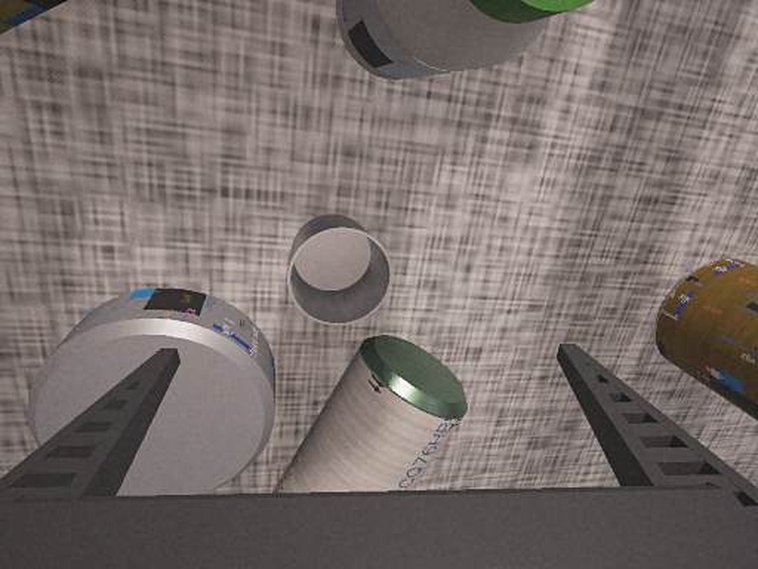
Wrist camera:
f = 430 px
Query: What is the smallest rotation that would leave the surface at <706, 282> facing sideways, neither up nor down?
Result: 0°.
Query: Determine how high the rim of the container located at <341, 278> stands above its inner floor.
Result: 2.7 centimeters.
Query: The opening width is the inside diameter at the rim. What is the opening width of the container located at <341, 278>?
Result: 3.7 centimeters.
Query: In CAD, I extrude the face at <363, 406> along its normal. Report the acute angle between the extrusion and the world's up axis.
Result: 55°.
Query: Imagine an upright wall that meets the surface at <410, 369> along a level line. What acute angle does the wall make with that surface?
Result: 0°.
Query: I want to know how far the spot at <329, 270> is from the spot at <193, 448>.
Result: 8.8 centimeters.
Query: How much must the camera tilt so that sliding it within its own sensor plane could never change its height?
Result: 26°.
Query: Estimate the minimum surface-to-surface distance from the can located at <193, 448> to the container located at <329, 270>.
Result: 2.5 centimeters.
